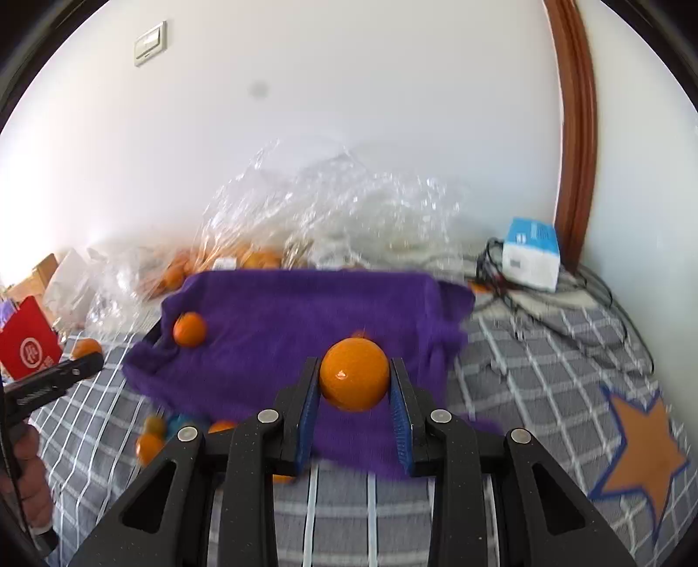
- depth reading for the small orange at (354, 374): 10 centimetres
- the small orange at (354, 374) span across: 3 centimetres
- distance the small orange at (354, 374) to the smaller smooth orange fruit at (148, 443): 21 centimetres
- the smaller smooth orange fruit at (148, 443) depth estimate: 15 centimetres
